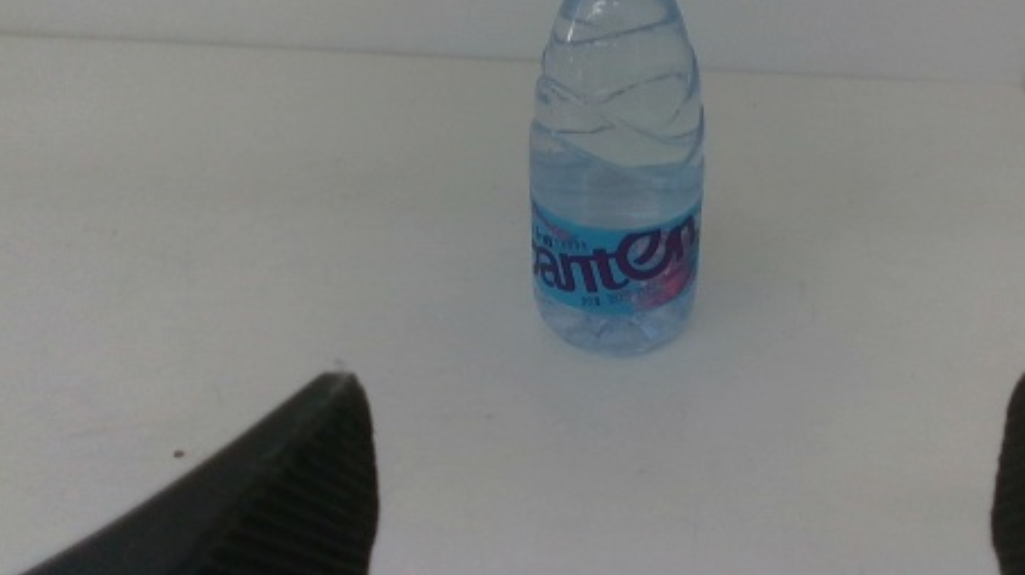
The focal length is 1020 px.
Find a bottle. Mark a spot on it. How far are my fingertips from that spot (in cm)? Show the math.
Where the fingertips would meet: pixel (690, 447), depth: about 11.9 cm
Bottle: pixel (616, 139), depth: about 34.5 cm
Ahead = object depth - fingertip depth = 34.5 - 11.9 = 22.6 cm
Right of the fingertips: about -1.2 cm
Down from the fingertips: about -4.3 cm
Straight-line distance = sqrt(ahead^2 + right^2 + down^2) = sqrt(22.6^2 + (-1.2)^2 + (-4.3)^2) = 23.0 cm
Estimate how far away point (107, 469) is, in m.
0.332
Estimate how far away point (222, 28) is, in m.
0.652
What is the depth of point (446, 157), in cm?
52.7
